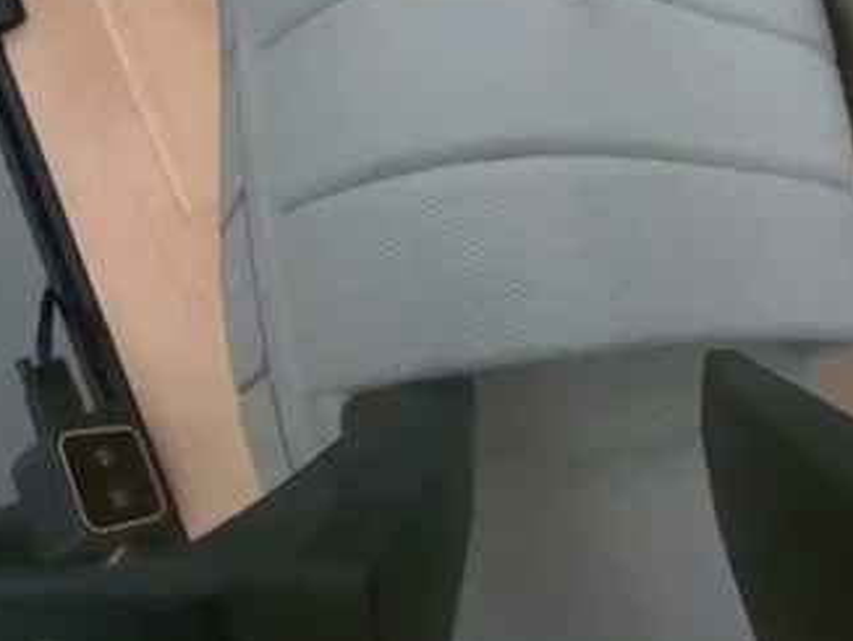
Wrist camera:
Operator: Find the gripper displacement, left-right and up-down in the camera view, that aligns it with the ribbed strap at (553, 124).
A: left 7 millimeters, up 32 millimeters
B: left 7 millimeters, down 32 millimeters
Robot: A
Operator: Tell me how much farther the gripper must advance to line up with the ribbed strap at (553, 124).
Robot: 6 millimeters
